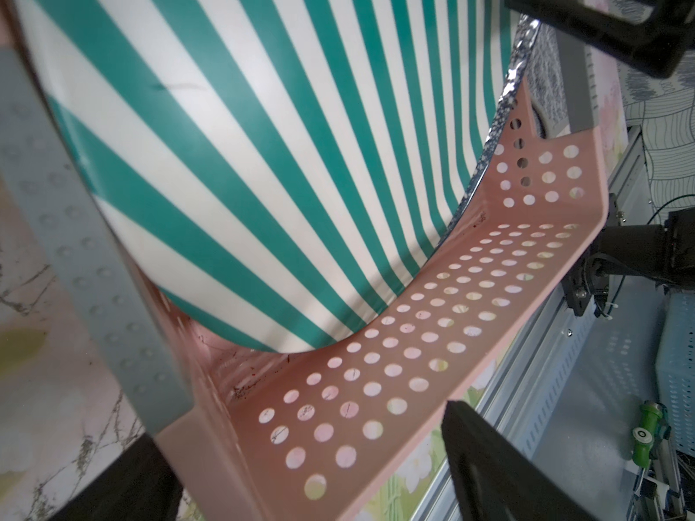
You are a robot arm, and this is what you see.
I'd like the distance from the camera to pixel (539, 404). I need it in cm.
36.2 cm.
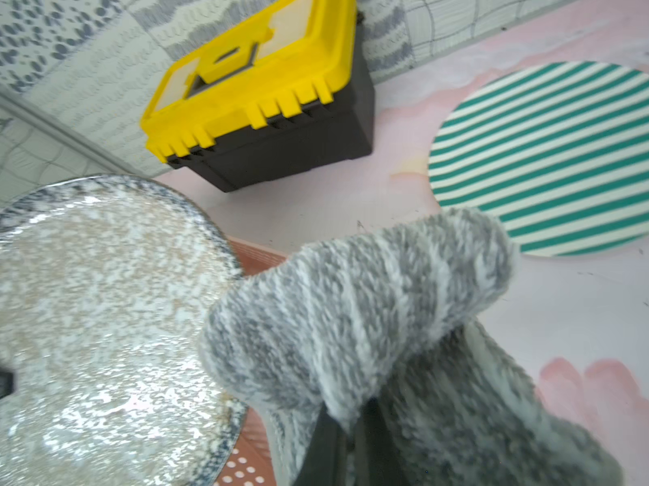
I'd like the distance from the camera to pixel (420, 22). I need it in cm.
43.2 cm.
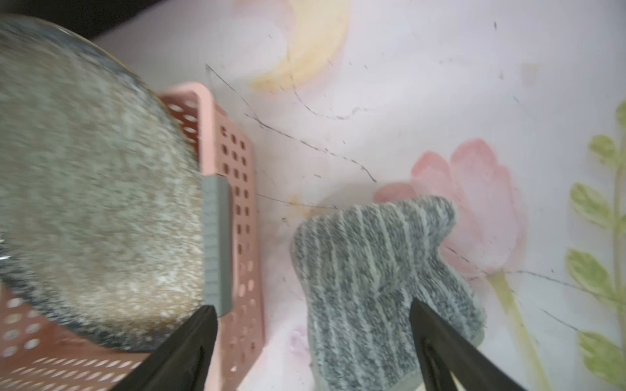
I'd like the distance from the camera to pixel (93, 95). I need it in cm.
16.6 cm.
